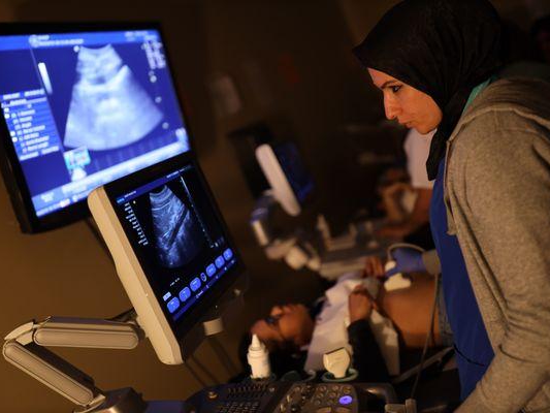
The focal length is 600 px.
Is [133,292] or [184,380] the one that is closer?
[133,292]

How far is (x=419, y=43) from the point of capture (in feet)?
3.74

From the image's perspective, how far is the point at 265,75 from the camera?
9.77 ft

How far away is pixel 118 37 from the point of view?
72.8 inches

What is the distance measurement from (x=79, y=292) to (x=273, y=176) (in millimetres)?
819

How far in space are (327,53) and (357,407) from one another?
9.22ft

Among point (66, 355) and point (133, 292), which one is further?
point (66, 355)

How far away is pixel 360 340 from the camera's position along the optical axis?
1629 mm

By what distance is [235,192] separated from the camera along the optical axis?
99.5 inches

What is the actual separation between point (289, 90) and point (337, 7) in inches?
43.9

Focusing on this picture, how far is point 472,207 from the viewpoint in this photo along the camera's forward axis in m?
1.00

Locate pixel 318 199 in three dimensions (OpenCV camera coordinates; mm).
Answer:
(240, -37, 3329)

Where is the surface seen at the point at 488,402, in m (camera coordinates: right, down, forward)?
(0.36, 0.33, 1.02)

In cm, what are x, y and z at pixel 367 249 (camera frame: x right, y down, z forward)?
(39, 18, 251)

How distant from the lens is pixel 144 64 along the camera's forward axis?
77.4 inches

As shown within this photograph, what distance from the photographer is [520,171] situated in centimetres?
95

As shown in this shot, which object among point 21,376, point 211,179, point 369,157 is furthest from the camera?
point 369,157

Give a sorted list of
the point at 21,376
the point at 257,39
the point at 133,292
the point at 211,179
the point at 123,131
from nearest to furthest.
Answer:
1. the point at 133,292
2. the point at 21,376
3. the point at 123,131
4. the point at 211,179
5. the point at 257,39

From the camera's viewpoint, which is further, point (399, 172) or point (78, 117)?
point (399, 172)

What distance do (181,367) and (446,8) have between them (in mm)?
1412

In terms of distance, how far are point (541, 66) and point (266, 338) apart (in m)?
1.59

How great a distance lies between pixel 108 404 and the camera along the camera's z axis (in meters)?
1.24

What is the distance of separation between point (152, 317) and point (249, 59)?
190 cm
